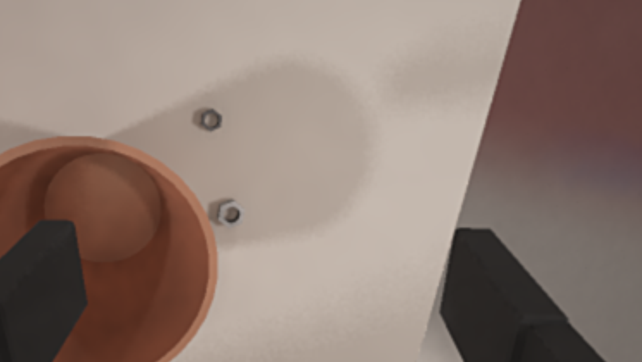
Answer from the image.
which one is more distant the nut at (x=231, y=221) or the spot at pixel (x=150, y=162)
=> The nut at (x=231, y=221).
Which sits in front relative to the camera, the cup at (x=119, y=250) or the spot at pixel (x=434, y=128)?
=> The cup at (x=119, y=250).
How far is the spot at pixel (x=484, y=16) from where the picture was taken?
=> 29.2 cm.
